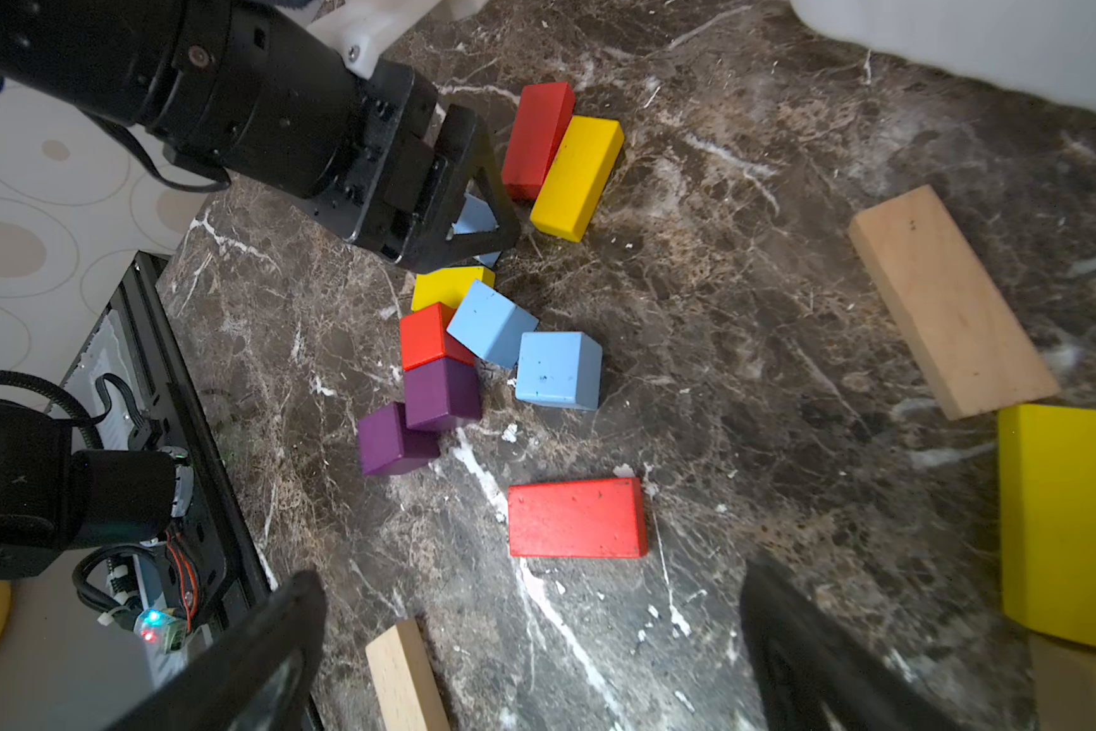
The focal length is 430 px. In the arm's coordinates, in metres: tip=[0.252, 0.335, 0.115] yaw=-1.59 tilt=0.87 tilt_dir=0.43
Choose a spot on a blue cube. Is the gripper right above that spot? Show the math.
Blue cube: at (491, 330)
Where the gripper would land: (633, 545)
Gap right in the picture ~ -0.060 m
Gap up in the picture ~ 0.089 m
Picture right, in the arm's axes = (cos(yaw), sin(yaw)) = (cos(-1.59), sin(-1.59)) = (-0.019, -1.000)
Picture up, in the arm's axes = (-sin(yaw), cos(yaw)) = (1.000, -0.019)
Move = gap right * picture right + gap up * picture up = -0.060 * (-0.019, -1.000) + 0.089 * (1.000, -0.019) = (0.090, 0.058) m
New position = tip + move = (0.252, 0.335) + (0.090, 0.058) = (0.342, 0.393) m
Length of the move = sqrt(0.090**2 + 0.058**2) = 0.107 m
Lined up (within 0.02 m)? 0.107 >= 0.02, so no
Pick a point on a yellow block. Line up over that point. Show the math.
Yellow block: at (453, 283)
Where the gripper would land: (633, 545)
Gap right in the picture ~ -0.097 m
Gap up in the picture ~ 0.126 m
Picture right, in the arm's axes = (cos(yaw), sin(yaw)) = (cos(-1.59), sin(-1.59)) = (-0.019, -1.000)
Picture up, in the arm's axes = (-sin(yaw), cos(yaw)) = (1.000, -0.019)
Move = gap right * picture right + gap up * picture up = -0.097 * (-0.019, -1.000) + 0.126 * (1.000, -0.019) = (0.128, 0.095) m
New position = tip + move = (0.252, 0.335) + (0.128, 0.095) = (0.380, 0.430) m
Length of the move = sqrt(0.128**2 + 0.095**2) = 0.159 m
Lined up before the move (within 0.02 m)? 0.159 >= 0.02, so no
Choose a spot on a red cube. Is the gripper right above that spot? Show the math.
Red cube: at (429, 335)
Where the gripper would land: (633, 545)
Gap right in the picture ~ -0.099 m
Gap up in the picture ~ 0.092 m
Picture right, in the arm's axes = (cos(yaw), sin(yaw)) = (cos(-1.59), sin(-1.59)) = (-0.019, -1.000)
Picture up, in the arm's axes = (-sin(yaw), cos(yaw)) = (1.000, -0.019)
Move = gap right * picture right + gap up * picture up = -0.099 * (-0.019, -1.000) + 0.092 * (1.000, -0.019) = (0.094, 0.097) m
New position = tip + move = (0.252, 0.335) + (0.094, 0.097) = (0.346, 0.432) m
Length of the move = sqrt(0.094**2 + 0.097**2) = 0.135 m
Lined up (within 0.02 m)? 0.135 >= 0.02, so no
